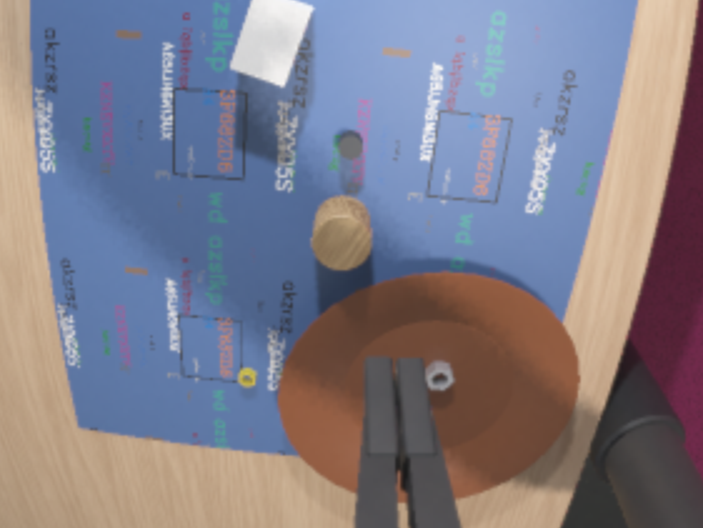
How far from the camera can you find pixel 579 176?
0.405 m

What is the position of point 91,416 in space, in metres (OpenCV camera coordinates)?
(-0.228, 0.136, 0.510)

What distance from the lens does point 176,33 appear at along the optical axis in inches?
14.24

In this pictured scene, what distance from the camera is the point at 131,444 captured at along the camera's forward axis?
525mm

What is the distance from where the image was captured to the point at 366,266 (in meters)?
0.437

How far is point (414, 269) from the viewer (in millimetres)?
438

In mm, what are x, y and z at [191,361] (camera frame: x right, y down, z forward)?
(-125, 77, 478)

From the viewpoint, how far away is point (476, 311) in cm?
44.4

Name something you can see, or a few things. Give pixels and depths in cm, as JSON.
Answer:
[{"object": "cap", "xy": [351, 146], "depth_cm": 38.2}, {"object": "plate", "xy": [481, 401], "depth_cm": 49.1}, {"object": "cylinder", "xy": [341, 233], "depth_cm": 38.7}, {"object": "nut", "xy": [439, 381], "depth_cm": 47.4}, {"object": "block", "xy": [271, 36], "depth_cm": 33.6}]

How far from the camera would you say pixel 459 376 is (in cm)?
47.8

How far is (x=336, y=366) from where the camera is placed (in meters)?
0.469
